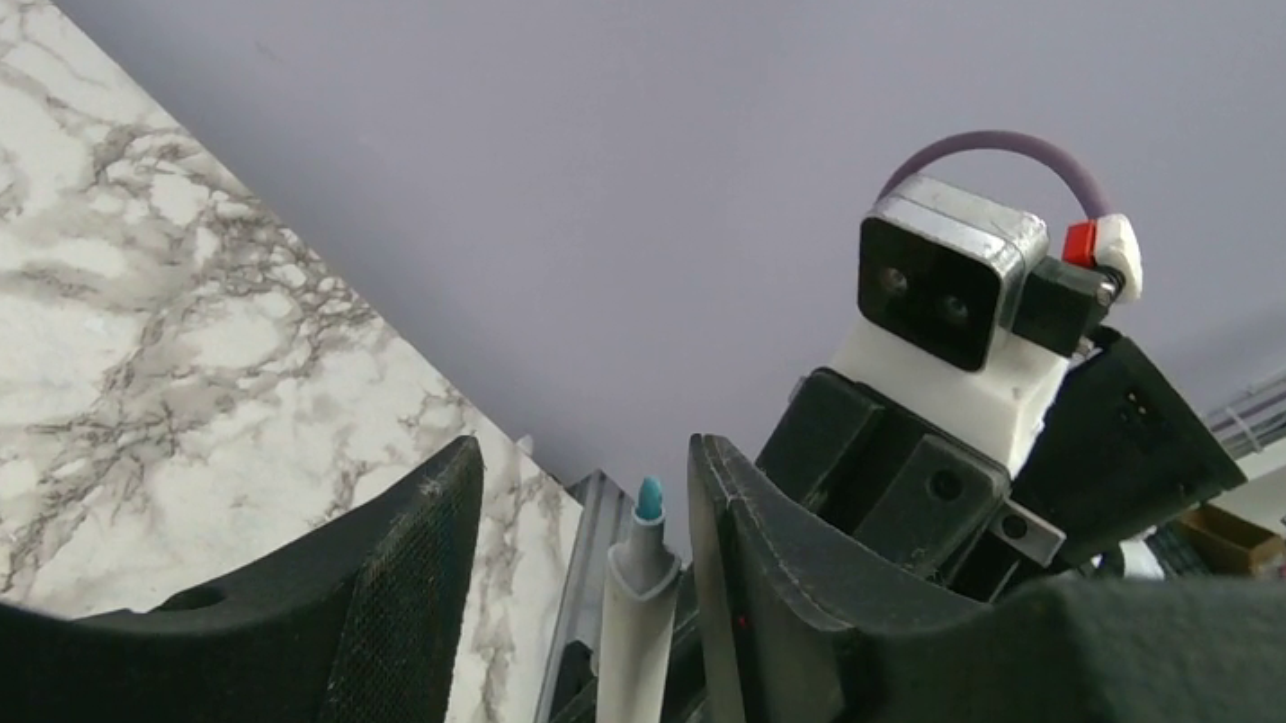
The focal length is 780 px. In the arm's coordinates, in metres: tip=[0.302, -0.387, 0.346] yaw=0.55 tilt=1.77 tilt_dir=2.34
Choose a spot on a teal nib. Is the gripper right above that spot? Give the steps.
Teal nib: pixel (648, 499)
Spot straight below the gripper: below the image
Offset right in the image ≈ -0.001 m
Offset up in the image ≈ -0.025 m (measured in the arm's xy plane; from this camera angle, the point appears above the landing spot)
Image right, in the arm's axes = (cos(yaw), sin(yaw)) = (cos(0.55), sin(0.55)) = (0.853, 0.523)
Image up, in the arm's axes = (-sin(yaw), cos(yaw)) = (-0.523, 0.853)
Move = offset right × image right + offset up × image up = -0.001 × (0.853, 0.523) + (-0.025) × (-0.523, 0.853) = (0.012, -0.022) m
New position = tip + move = (0.302, -0.387) + (0.012, -0.022) = (0.314, -0.409) m
Length of the move = √(0.012² + (-0.022)²) = 0.025 m
Lined up (within 0.02 m)? 0.025 ≥ 0.02, so no
